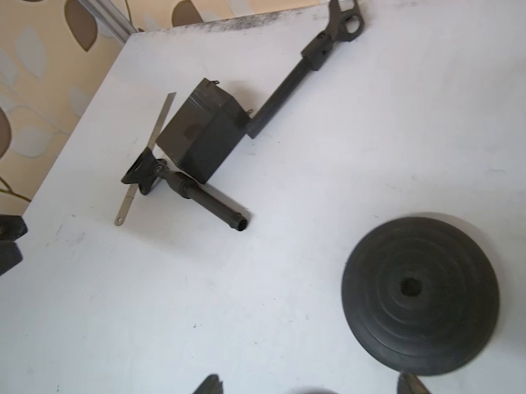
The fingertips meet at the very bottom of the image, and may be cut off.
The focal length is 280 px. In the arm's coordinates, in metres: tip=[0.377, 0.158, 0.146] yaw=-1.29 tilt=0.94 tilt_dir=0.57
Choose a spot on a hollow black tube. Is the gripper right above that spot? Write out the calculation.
Hollow black tube: at (264, 115)
Going straight down, the gripper lands at: (371, 378)
Offset right in the image ≈ -0.102 m
Offset up in the image ≈ 0.269 m
Image right, in the arm's axes = (cos(yaw), sin(yaw)) = (cos(-1.29), sin(-1.29)) = (0.277, -0.961)
Image up, in the arm's axes = (-sin(yaw), cos(yaw)) = (0.961, 0.277)
Move = offset right · image right + offset up · image up = -0.102 · (0.277, -0.961) + 0.269 · (0.961, 0.277) = (0.230, 0.173) m
New position = tip + move = (0.377, 0.158) + (0.230, 0.173) = (0.607, 0.331) m
Length of the move = √(0.230² + 0.173²) = 0.288 m
Lined up (within 0.02 m)? 0.288 ≥ 0.02, so no
